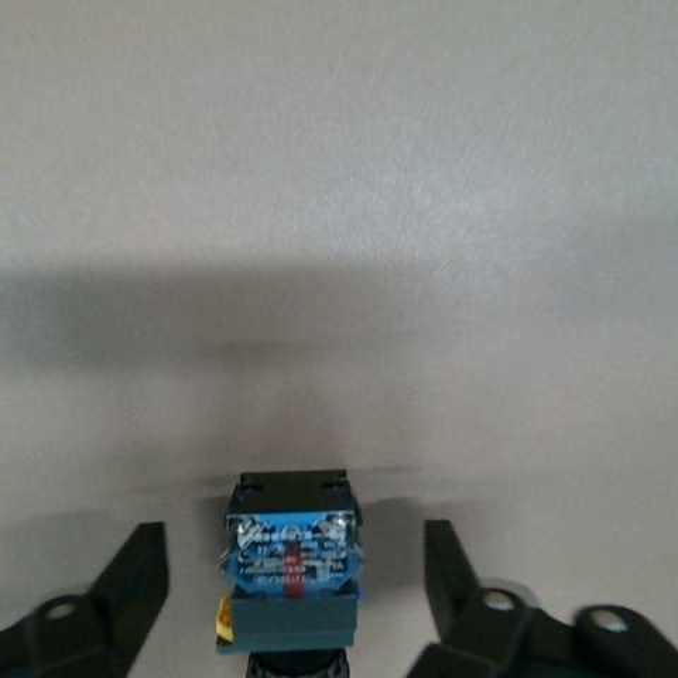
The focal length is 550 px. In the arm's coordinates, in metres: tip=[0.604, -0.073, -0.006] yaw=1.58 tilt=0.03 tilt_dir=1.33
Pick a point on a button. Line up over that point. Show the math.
Button: pixel (288, 558)
Going straight down, the gripper lands at: (295, 540)
Offset right in the image ~ -0.001 m
Offset up in the image ~ 0.010 m (measured parallel to the ground, though from here the point appears below the landing spot)
Image right, in the arm's axes = (cos(yaw), sin(yaw)) = (cos(1.58), sin(1.58)) = (-0.009, 1.000)
Image up, in the arm's axes = (-sin(yaw), cos(yaw)) = (-1.000, -0.009)
Move = offset right * image right + offset up * image up = -0.001 * (-0.009, 1.000) + 0.010 * (-1.000, -0.009) = (-0.010, -0.001) m
New position = tip + move = (0.604, -0.073) + (-0.010, -0.001) = (0.594, -0.074) m
Length of the move = sqrt((-0.010)**2 + (-0.001)**2) = 0.010 m
Lined up already (within 0.02 m)? 0.010 < 0.02, so yes
